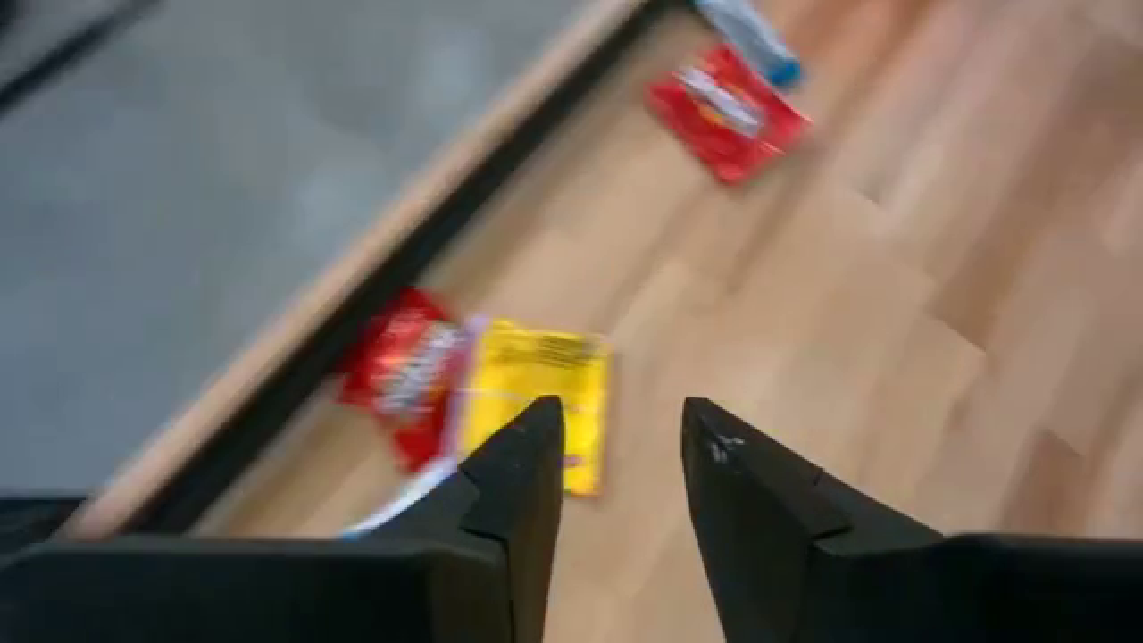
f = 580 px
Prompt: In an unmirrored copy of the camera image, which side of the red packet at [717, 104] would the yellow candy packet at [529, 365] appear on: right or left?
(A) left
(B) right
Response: A

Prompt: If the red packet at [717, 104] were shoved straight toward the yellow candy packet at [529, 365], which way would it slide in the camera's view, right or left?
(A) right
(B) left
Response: B

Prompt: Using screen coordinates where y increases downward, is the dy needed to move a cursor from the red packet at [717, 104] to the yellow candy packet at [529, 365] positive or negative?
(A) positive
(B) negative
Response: A

